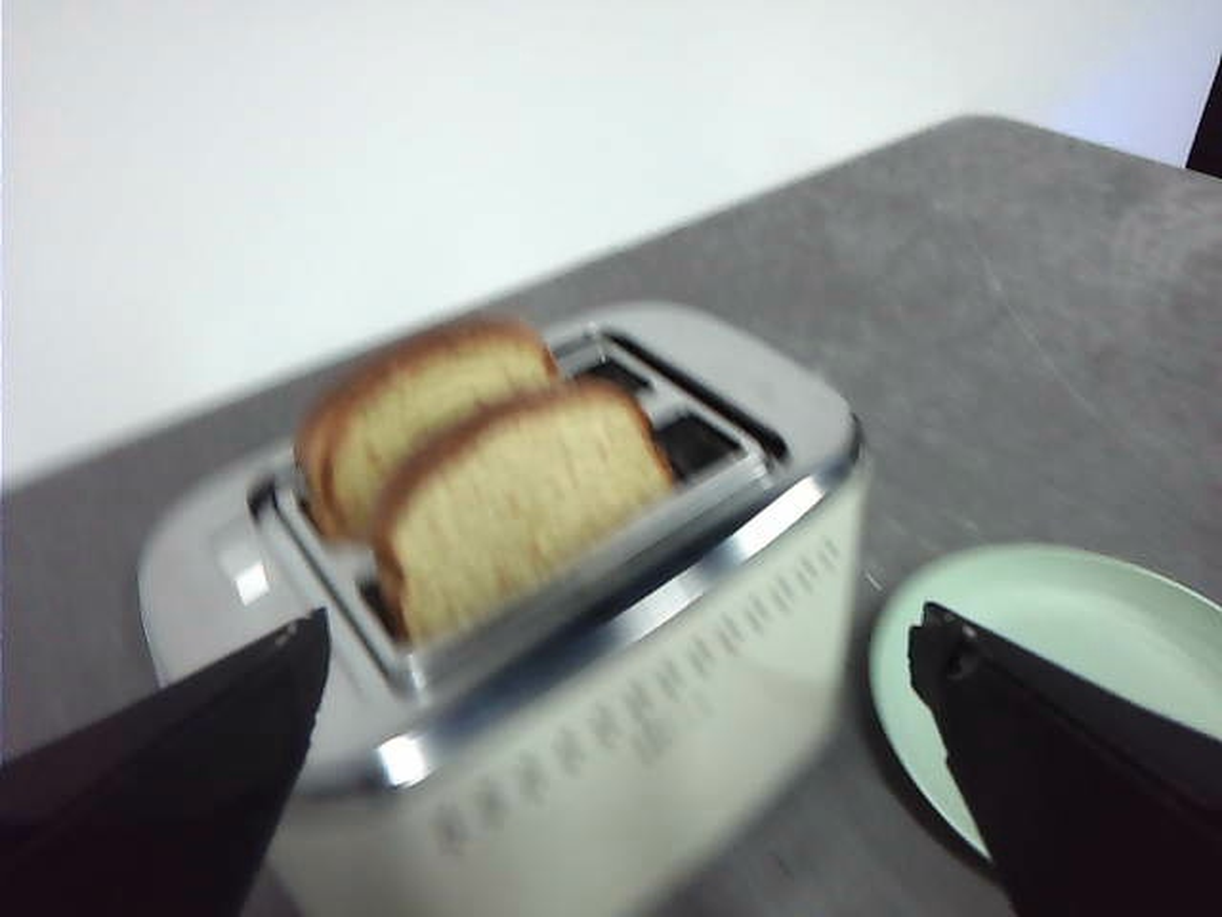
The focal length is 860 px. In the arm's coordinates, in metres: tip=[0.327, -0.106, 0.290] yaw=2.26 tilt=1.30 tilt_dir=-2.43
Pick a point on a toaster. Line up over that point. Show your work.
Toaster: pixel (631, 709)
Where the gripper would land: below the image
Error right in the image: about -0.010 m
Error up in the image: about 0.090 m
Image right, in the arm's axes = (cos(yaw), sin(yaw)) = (cos(2.26), sin(2.26)) = (-0.636, 0.772)
Image up, in the arm's axes = (-sin(yaw), cos(yaw)) = (-0.772, -0.636)
Move = error right * image right + error up * image up = -0.010 * (-0.636, 0.772) + 0.090 * (-0.772, -0.636) = (-0.063, -0.065) m
New position = tip + move = (0.327, -0.106) + (-0.063, -0.065) = (0.264, -0.171) m
Length of the move = sqrt((-0.063)^2 + (-0.065)^2) = 0.091 m
Lined up before the move (within 0.02 m)? 0.091 >= 0.02, so no
